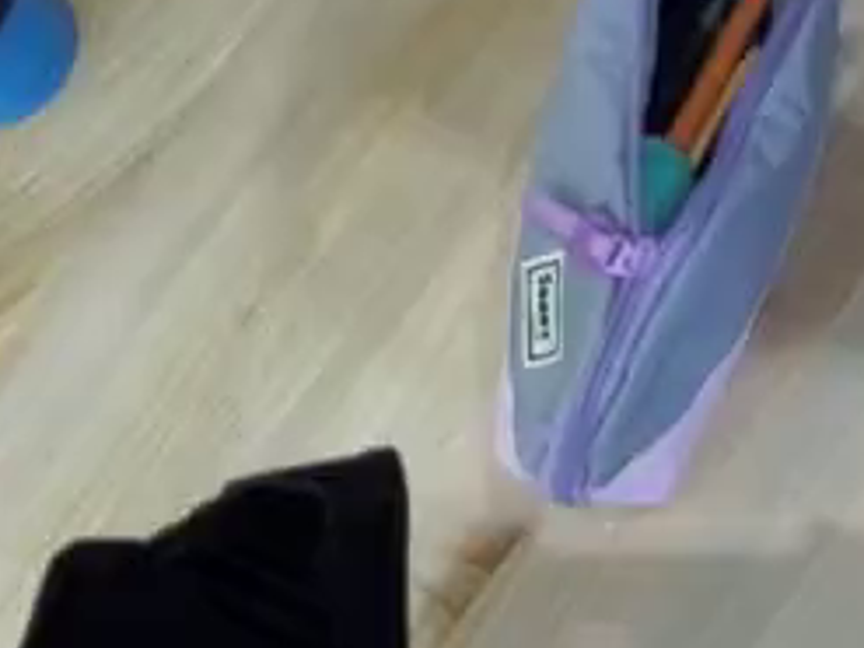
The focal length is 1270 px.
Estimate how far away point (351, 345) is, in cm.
51.8
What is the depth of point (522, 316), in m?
0.46
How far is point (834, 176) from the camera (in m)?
0.49
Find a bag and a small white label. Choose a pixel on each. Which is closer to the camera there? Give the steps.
Bag: pixel (638, 288), depth ≈ 40.6 cm
Small white label: pixel (536, 271), depth ≈ 45.3 cm
Depths: 40.6 < 45.3
Closer: bag
